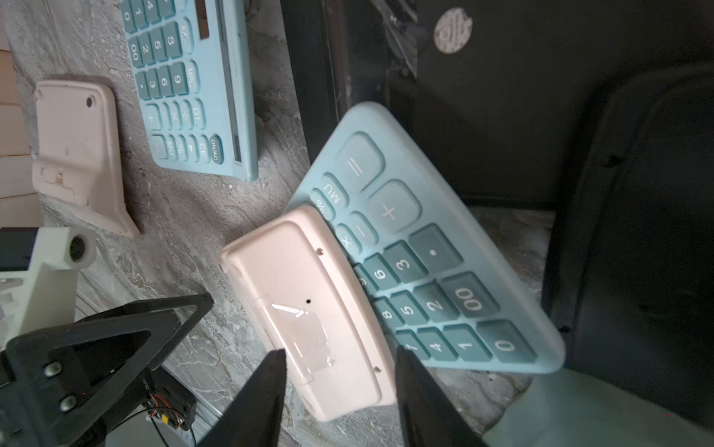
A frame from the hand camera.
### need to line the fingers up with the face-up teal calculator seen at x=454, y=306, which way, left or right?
right

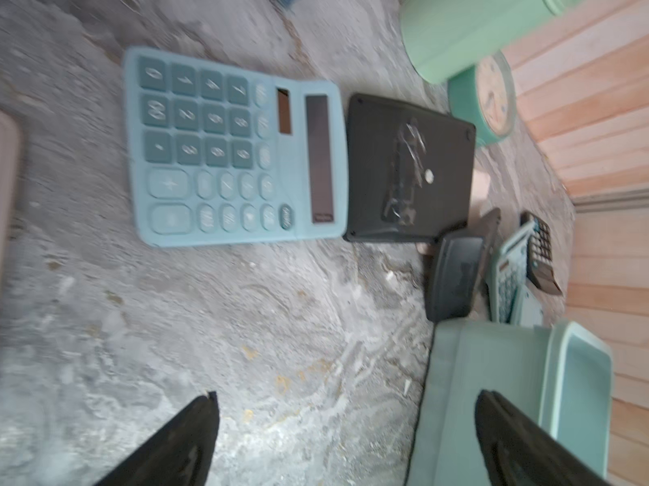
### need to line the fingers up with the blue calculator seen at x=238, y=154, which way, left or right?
left

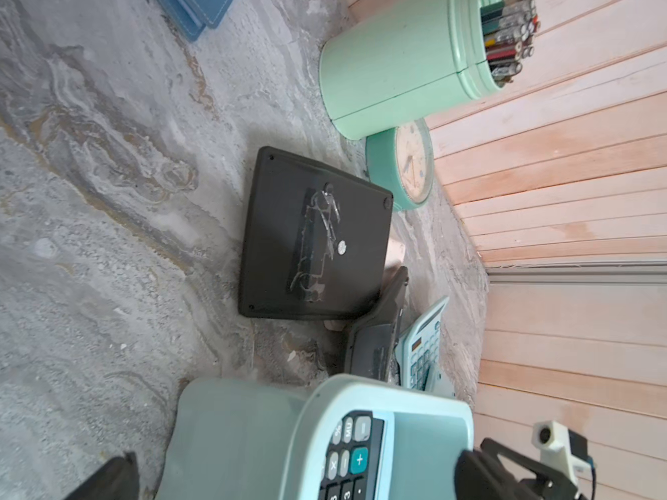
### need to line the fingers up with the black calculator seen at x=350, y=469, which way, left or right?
right

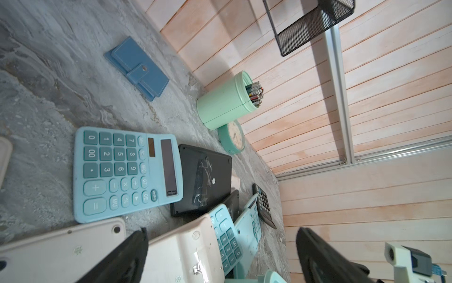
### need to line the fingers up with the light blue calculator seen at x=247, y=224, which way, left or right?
right

